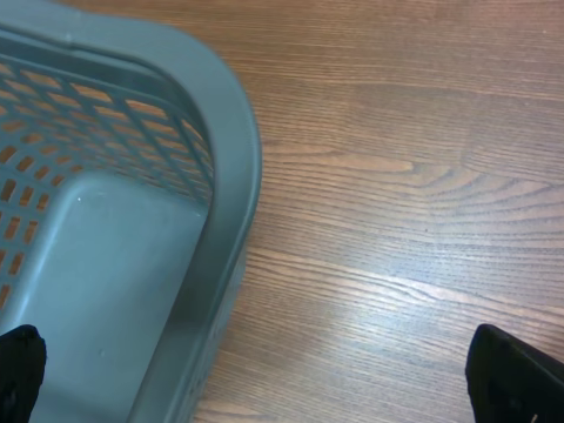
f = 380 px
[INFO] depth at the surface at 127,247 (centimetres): 41.6
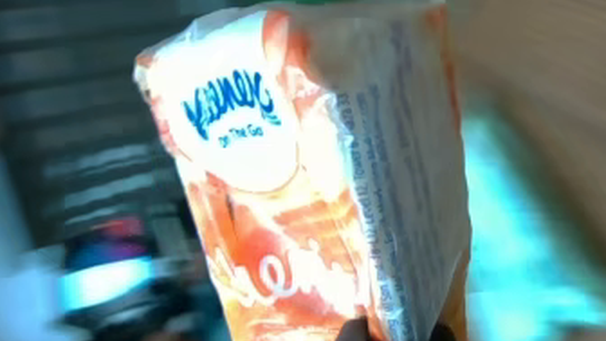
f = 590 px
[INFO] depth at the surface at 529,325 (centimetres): 24.7
